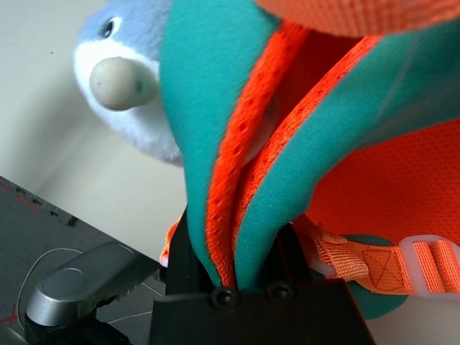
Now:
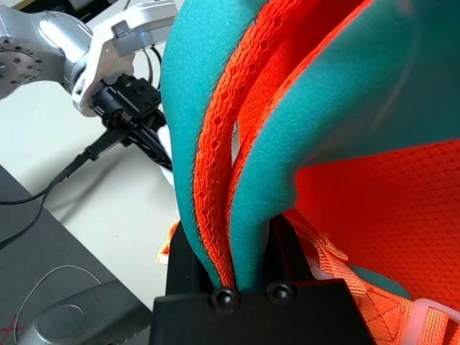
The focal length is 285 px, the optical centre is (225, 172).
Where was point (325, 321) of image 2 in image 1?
on the gripper
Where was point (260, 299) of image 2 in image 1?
on the gripper
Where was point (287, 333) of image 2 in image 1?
on the gripper
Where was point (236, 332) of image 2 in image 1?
on the gripper
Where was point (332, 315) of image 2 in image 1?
on the gripper
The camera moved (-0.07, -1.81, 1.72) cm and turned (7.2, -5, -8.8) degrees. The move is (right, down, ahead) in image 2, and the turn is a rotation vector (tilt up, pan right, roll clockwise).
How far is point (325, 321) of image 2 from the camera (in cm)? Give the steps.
Same point in image 1: it moves with the camera, so can't triangulate
Depth by eye ~ 6.5 cm
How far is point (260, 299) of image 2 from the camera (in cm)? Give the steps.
Same point in image 1: it moves with the camera, so can't triangulate
Depth by eye ~ 6.9 cm
